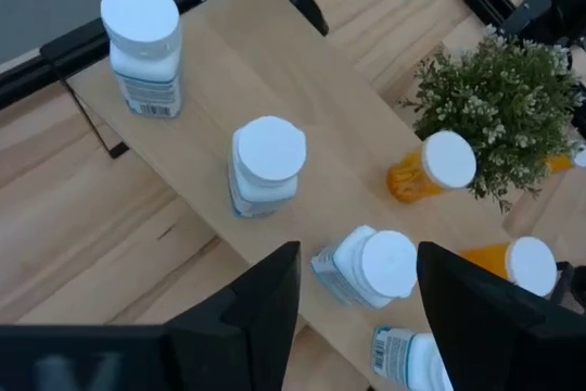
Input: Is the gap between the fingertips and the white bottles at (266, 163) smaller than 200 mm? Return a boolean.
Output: True
